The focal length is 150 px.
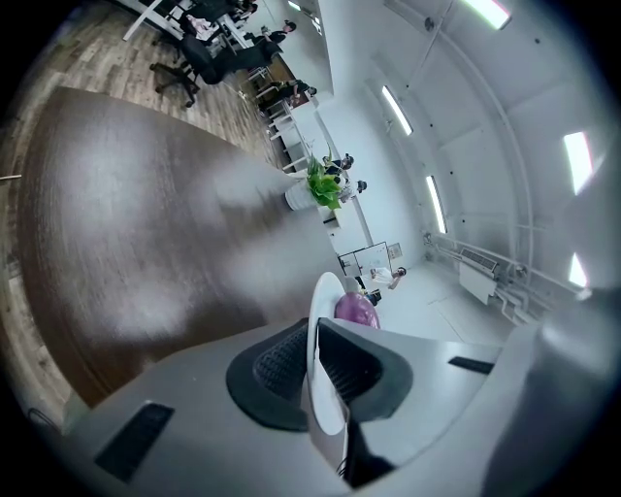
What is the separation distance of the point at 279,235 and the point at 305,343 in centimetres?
31.0

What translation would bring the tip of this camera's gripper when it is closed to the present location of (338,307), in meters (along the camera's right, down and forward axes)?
(0.018, 0.008, 0.032)

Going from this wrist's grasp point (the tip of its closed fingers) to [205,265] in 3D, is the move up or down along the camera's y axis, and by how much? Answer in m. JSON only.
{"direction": "up", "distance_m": 0.031}

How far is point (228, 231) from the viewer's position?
0.692 ft

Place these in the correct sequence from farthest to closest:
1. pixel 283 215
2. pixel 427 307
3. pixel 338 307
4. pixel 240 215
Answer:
1. pixel 427 307
2. pixel 283 215
3. pixel 240 215
4. pixel 338 307

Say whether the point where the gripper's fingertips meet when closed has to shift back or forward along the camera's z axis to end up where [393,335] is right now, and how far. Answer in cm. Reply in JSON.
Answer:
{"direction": "back", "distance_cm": 3.9}

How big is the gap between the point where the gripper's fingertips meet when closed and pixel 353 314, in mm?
43

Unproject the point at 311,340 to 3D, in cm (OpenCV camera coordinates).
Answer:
(0.0, 6.6, 9.4)

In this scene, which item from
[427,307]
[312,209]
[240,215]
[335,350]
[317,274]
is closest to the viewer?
[335,350]

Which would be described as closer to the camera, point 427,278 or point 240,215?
point 240,215

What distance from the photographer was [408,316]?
2.53 m

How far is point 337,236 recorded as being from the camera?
4183mm

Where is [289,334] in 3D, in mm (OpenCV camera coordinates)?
(-14, 52, 80)

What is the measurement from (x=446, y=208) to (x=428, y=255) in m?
1.79

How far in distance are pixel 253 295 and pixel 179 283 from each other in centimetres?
11.3

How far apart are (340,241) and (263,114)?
440.7 centimetres

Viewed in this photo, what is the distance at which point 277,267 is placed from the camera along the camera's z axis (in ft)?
1.02

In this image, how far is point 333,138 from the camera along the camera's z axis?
3585mm

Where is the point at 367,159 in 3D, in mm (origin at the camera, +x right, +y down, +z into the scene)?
(1528, -2452, 3601)

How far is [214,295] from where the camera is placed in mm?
154

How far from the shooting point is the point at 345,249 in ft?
13.81

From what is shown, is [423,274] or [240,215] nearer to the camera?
[240,215]

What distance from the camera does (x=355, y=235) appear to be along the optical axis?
13.413 ft

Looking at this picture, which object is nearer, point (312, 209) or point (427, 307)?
point (312, 209)

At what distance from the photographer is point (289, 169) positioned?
3.36 metres

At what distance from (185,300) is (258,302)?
0.12 m

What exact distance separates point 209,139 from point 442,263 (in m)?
5.04
